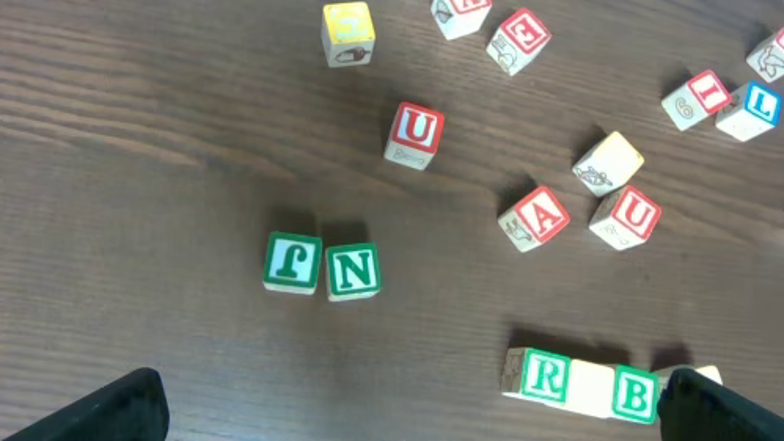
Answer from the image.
<question>left shift needed to align gripper with the red-lettered cube at (x=536, y=218)? Return a boolean.</question>
<answer>false</answer>
<question>how should the end effector move to reach the skewed yellow cube at (x=348, y=27), relative to itself</question>
<answer>In the end effector's own frame, reaching the skewed yellow cube at (x=348, y=27) takes a move of 4.0 centimetres left, 3.7 centimetres up and 28.9 centimetres forward.</answer>
<question>What advance is still needed to bring the fingertips level with the red-lettered cube at (x=536, y=218)?</question>
<answer>The forward offset of the red-lettered cube at (x=536, y=218) from the gripper's fingertips along the tool axis is 22.6 centimetres.</answer>
